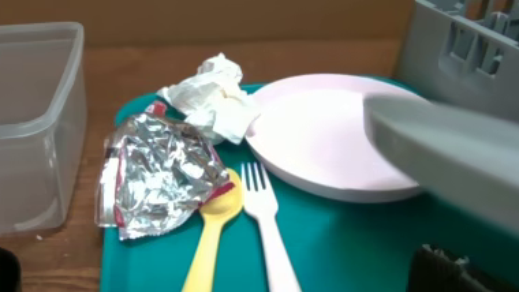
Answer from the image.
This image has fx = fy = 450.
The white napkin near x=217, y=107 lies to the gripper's right.
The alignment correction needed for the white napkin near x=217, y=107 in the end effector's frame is 1 centimetre right and 10 centimetres down.
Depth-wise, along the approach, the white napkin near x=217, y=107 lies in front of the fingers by 26 centimetres.
